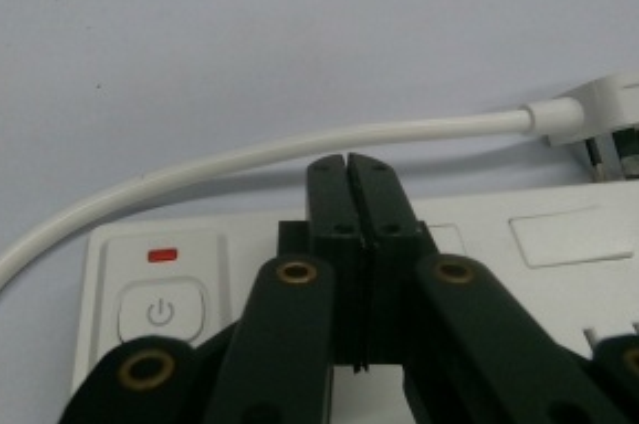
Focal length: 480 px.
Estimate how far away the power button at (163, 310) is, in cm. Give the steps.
Physical size ~ 1.8 cm
Edges: (120, 310), (204, 310)
Apparent size = 204 - 120 = 84 px
Depth = focal length * physical size / apparent size = 480 * 1.8 / 84 = 10.3 cm
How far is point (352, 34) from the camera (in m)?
0.200
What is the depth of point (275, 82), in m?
0.182
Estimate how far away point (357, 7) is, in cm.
21.0
